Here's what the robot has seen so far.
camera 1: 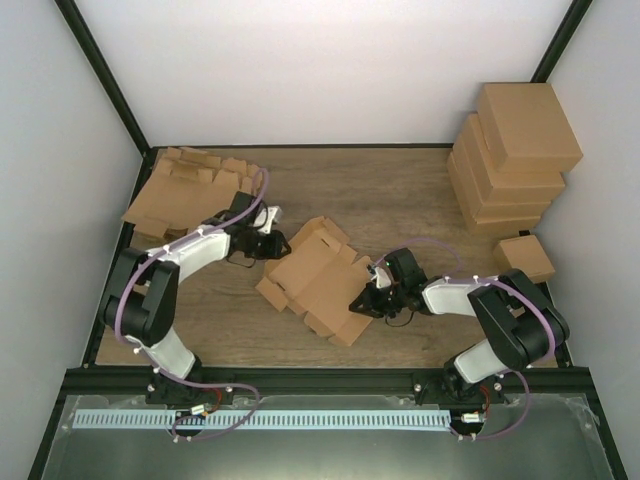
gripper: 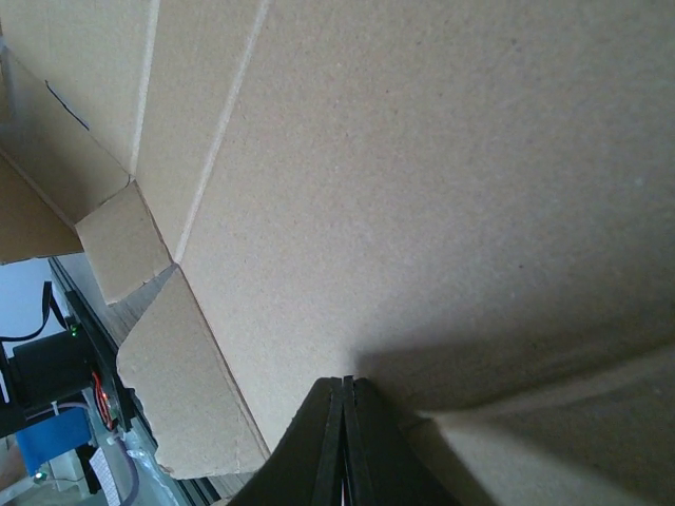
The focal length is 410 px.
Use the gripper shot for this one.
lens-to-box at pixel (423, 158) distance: 0.07 m
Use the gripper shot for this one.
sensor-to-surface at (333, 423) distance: 0.07 m
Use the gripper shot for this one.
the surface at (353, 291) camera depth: 0.09 m
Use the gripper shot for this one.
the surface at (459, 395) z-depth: 0.07 m
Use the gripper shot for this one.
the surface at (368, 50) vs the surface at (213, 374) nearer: the surface at (368, 50)
